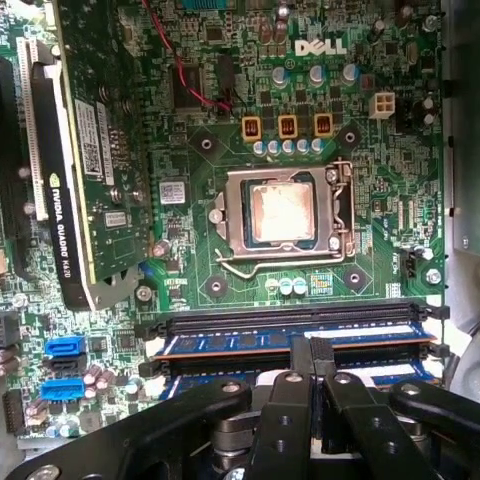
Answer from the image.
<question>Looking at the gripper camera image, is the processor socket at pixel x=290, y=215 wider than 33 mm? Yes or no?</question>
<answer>yes</answer>
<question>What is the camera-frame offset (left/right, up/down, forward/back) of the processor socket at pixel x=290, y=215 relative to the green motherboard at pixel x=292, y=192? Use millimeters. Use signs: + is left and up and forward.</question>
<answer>[+1, -12, +1]</answer>
